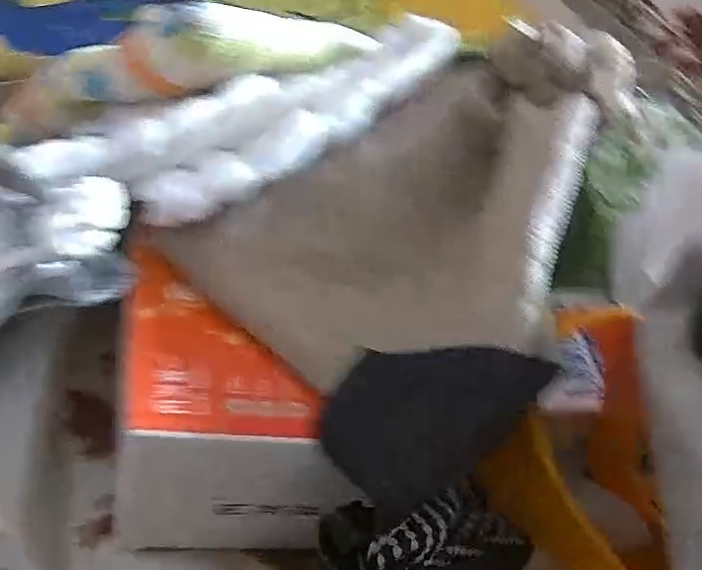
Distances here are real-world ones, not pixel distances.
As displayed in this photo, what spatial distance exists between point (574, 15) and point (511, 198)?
0.327 metres

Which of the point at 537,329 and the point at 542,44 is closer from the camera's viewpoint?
the point at 537,329

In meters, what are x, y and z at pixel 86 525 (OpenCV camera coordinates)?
(-0.069, 0.061, 0.177)

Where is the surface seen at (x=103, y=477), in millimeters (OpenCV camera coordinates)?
(-67, 51, 188)

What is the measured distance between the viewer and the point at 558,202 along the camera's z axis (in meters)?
0.181

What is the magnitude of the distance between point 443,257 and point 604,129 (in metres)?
0.071

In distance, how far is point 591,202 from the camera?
0.232m

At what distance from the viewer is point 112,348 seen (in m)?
0.213

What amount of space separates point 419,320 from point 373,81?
7.1 cm

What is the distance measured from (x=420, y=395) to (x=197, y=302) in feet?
0.215

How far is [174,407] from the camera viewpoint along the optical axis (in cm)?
15.8

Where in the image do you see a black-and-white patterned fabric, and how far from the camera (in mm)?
(431, 538), 136 mm

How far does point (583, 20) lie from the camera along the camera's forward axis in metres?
0.442

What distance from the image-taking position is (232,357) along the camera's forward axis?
6.88 inches

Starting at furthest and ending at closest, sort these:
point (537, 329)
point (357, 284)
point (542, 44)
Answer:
1. point (542, 44)
2. point (357, 284)
3. point (537, 329)

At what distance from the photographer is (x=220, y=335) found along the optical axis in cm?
18.0

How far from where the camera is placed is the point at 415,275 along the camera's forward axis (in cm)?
18.4

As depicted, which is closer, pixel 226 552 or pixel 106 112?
pixel 226 552
